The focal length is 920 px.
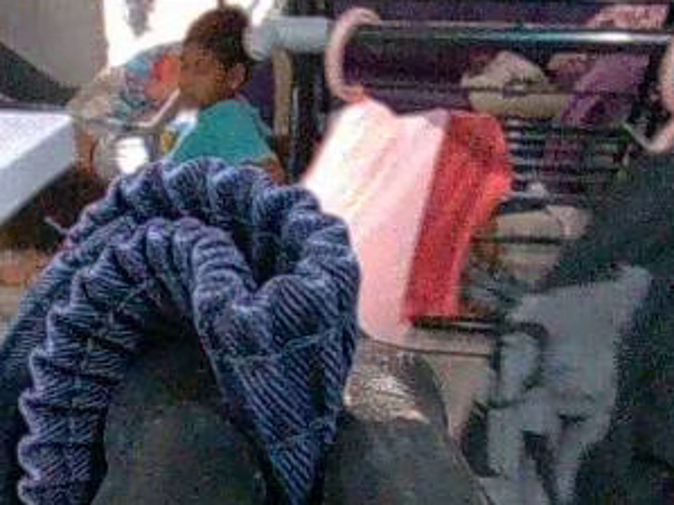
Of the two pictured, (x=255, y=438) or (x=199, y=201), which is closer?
(x=255, y=438)

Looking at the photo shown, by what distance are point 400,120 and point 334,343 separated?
765mm

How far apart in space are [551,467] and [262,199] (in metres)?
0.687

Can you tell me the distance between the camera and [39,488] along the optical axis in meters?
0.101

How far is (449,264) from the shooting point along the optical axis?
0.855 metres

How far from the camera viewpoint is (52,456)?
3.90 inches

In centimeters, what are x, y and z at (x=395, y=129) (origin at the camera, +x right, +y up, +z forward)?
(4.8, 10.5, 82.1)

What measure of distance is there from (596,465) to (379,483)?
2.461 feet

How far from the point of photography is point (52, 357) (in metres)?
0.097

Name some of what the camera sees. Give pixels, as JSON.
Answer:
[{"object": "person", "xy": [213, 77]}]

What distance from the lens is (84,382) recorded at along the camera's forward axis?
0.317 feet

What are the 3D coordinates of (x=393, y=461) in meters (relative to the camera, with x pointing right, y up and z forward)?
(0.004, -0.016, 0.070)

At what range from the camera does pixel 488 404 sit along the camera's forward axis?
26.38 inches

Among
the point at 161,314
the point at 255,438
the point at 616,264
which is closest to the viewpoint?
the point at 255,438

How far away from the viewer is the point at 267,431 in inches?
2.77

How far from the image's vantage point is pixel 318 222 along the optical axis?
0.090m

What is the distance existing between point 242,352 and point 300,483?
0.011 m

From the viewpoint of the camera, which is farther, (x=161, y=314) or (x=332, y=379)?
(x=161, y=314)
